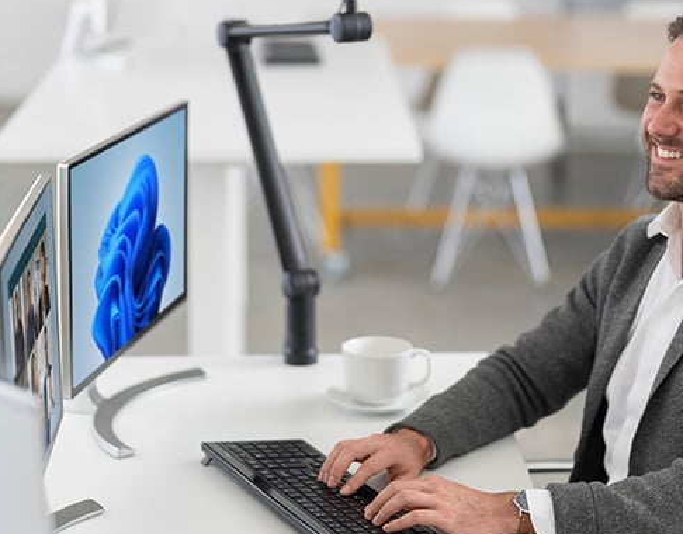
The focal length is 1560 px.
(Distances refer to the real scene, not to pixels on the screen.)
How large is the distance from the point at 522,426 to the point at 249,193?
4.21 metres

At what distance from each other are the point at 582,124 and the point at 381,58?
2844mm

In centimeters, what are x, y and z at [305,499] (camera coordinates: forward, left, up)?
(185, 4, -28)

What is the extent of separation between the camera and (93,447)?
204cm

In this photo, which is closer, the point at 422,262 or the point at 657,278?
the point at 657,278

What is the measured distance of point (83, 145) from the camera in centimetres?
344

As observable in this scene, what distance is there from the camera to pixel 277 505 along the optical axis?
1830mm

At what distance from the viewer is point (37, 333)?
5.46ft

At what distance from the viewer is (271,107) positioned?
12.4 feet

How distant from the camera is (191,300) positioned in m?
3.67

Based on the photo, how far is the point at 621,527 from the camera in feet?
5.79

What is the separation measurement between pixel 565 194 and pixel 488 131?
146 centimetres

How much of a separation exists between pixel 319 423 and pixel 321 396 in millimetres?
101

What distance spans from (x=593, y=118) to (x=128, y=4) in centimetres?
229

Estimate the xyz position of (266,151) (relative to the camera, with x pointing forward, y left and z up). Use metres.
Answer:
(2.35, 0.11, 0.18)

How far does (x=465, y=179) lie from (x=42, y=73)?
3.16 m

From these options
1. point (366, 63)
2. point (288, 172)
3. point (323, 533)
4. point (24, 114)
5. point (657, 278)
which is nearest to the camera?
point (323, 533)

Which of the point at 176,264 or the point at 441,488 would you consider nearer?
the point at 441,488

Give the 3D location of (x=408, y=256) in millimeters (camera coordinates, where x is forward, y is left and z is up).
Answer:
(5246, -225, 36)

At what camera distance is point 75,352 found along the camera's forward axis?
73.6 inches

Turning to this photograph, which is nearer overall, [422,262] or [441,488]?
[441,488]

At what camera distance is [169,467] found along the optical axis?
198 centimetres

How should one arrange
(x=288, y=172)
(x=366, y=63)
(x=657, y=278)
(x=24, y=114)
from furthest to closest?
(x=288, y=172)
(x=366, y=63)
(x=24, y=114)
(x=657, y=278)
